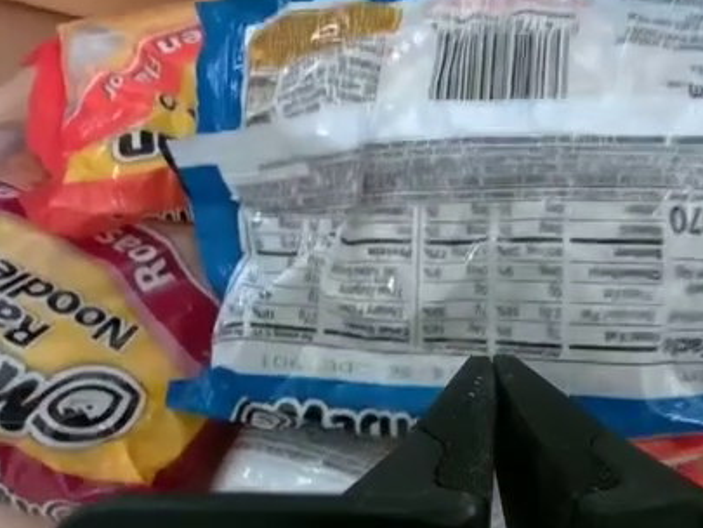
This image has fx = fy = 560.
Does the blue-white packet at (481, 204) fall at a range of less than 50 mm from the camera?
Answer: No.
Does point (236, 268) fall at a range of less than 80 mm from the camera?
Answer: No.
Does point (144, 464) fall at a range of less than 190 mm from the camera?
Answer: Yes.
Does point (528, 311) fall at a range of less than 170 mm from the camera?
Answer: Yes.
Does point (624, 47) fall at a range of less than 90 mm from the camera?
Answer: No.
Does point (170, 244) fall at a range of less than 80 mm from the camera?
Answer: No.
